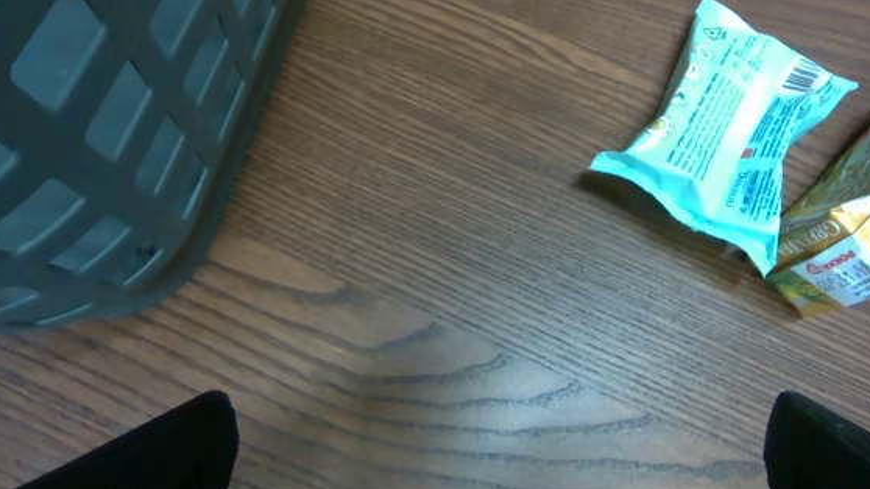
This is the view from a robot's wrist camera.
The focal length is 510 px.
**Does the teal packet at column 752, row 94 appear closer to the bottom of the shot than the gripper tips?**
No

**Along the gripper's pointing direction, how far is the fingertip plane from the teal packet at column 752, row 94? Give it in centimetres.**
16.8 cm

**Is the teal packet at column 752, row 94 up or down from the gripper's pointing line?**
Up

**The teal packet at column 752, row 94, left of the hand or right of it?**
Right

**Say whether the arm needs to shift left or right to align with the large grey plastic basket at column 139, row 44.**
Left

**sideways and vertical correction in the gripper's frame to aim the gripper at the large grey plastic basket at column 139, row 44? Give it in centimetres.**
8.5 cm left and 6.2 cm up

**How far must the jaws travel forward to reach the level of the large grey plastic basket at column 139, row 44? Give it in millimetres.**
59 mm

